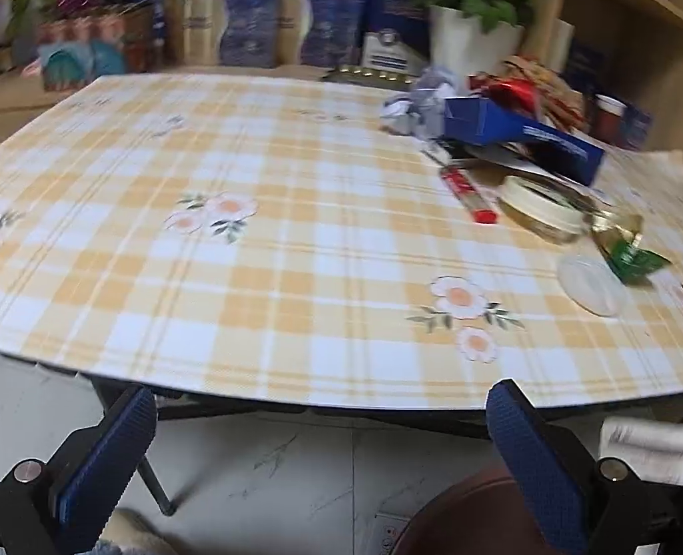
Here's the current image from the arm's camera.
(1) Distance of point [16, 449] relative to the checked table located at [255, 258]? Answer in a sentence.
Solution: That's roughly 67.6 cm.
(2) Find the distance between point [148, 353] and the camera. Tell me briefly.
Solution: Depth: 18.5 cm.
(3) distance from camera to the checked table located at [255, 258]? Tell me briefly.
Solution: Around 25.1 cm.
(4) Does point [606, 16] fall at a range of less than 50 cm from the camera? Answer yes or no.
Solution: no
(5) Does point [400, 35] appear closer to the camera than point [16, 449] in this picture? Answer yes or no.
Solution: no
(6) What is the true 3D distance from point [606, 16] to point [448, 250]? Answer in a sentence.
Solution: It comes to 105.5 cm.
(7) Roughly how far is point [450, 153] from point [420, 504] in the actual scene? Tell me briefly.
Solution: Looks like 55.2 cm.
